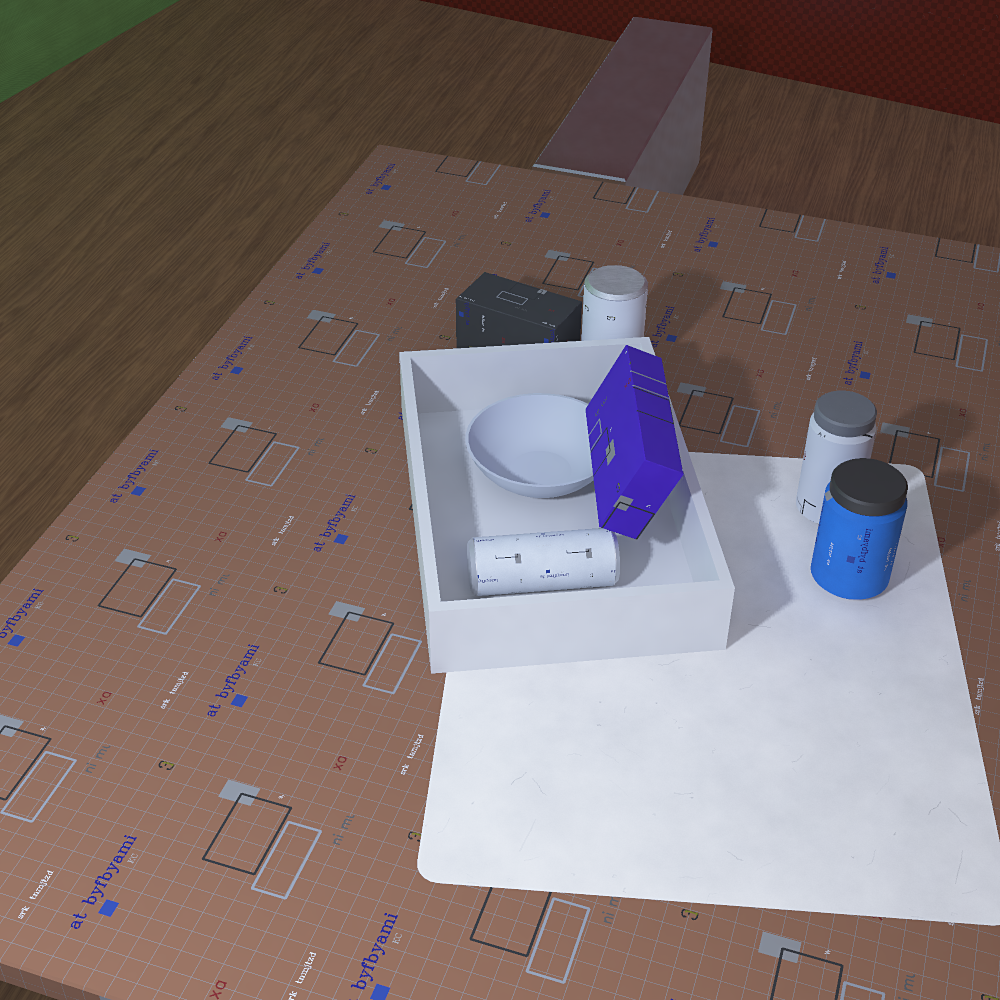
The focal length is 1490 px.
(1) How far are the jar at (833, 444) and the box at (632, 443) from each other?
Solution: 0.19 meters
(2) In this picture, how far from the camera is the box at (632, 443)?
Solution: 1.34 meters
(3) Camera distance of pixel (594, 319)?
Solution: 1.55 meters
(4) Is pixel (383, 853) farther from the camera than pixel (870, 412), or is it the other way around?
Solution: pixel (870, 412)
